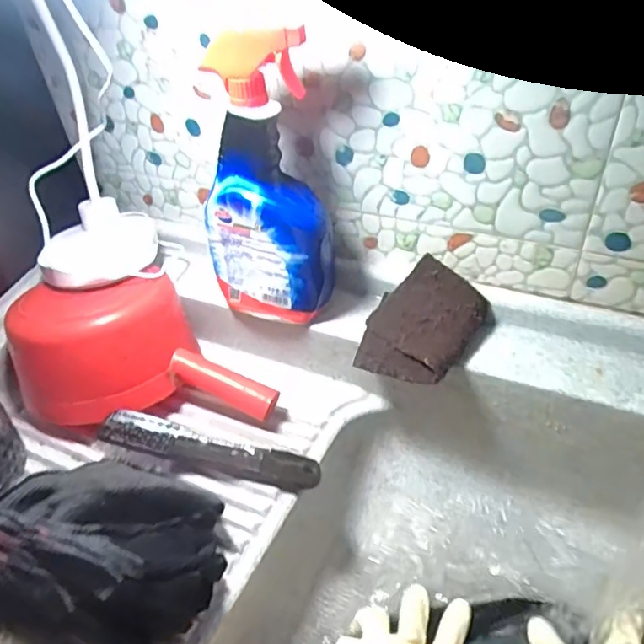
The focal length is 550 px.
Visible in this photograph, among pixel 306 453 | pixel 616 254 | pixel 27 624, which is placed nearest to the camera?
pixel 27 624

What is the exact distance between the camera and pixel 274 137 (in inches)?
18.87

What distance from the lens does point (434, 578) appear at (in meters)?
0.535

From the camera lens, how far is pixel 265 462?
501 mm

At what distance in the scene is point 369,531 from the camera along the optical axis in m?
0.568

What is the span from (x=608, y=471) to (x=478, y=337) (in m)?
0.167

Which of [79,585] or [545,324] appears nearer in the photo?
[79,585]

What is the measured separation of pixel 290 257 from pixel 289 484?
0.207 metres

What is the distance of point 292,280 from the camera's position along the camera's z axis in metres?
0.533

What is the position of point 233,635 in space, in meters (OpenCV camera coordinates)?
(-0.069, 0.244, 0.431)

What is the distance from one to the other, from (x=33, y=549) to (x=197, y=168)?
40.5 centimetres

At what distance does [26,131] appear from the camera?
44.33 inches

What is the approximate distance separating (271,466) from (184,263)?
0.885 ft

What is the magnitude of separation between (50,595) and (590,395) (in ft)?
1.410

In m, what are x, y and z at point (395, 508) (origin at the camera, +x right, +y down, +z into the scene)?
(0.077, 0.196, 0.581)

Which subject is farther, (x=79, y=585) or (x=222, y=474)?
(x=222, y=474)

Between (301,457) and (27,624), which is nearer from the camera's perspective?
(27,624)

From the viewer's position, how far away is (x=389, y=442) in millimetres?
600

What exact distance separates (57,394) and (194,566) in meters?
0.238

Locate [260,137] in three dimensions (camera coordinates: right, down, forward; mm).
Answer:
(-53, -156, 470)

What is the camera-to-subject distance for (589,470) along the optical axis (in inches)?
20.32

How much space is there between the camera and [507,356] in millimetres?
514

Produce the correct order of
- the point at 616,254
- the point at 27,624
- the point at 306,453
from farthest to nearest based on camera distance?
the point at 306,453
the point at 616,254
the point at 27,624
